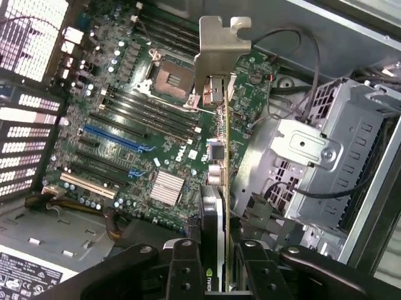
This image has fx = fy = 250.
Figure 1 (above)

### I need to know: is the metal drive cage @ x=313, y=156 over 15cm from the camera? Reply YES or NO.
YES

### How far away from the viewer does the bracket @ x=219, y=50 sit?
Approximately 11.4cm.

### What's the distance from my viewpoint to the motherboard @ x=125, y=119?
It's 37.6cm away.

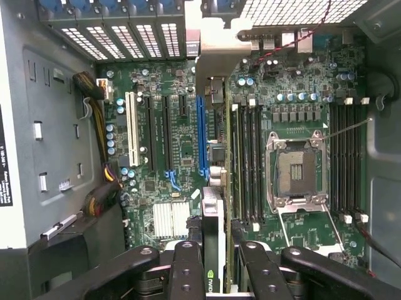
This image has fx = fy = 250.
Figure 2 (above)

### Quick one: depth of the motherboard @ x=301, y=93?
The depth is 29.4cm.

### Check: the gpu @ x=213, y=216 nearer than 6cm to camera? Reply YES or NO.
NO

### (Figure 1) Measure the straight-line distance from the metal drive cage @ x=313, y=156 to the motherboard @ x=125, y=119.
About 27.1cm, straight-line.

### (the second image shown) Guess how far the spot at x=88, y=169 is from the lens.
Approximately 26.2cm.

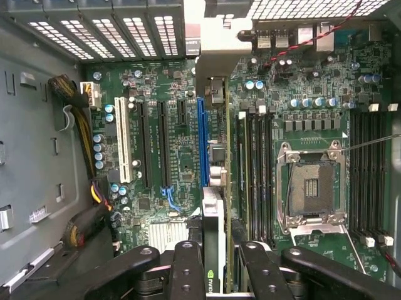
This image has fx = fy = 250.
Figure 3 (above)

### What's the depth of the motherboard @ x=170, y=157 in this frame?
It's about 26.1cm away.

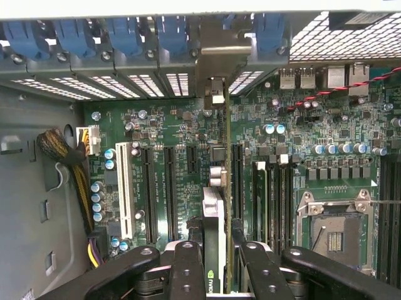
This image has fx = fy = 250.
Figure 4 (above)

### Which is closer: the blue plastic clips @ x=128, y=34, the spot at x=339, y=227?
The blue plastic clips @ x=128, y=34, I think.

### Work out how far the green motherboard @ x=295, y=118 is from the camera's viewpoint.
I'd estimate 22.8cm.

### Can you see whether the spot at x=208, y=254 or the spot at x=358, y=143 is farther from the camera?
Farther: the spot at x=358, y=143

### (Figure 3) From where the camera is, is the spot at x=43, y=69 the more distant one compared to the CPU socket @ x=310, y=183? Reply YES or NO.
NO

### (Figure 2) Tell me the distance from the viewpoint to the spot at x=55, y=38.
Roughly 20.6cm from the viewpoint.

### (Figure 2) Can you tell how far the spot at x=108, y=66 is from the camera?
Roughly 29.1cm from the viewpoint.

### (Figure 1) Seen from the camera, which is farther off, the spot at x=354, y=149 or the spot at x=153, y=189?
It would be the spot at x=153, y=189.

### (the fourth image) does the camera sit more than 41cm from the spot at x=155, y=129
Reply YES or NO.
NO

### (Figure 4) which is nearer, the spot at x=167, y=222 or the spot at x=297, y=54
The spot at x=297, y=54 sits closer.

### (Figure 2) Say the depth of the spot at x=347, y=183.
30.7cm.

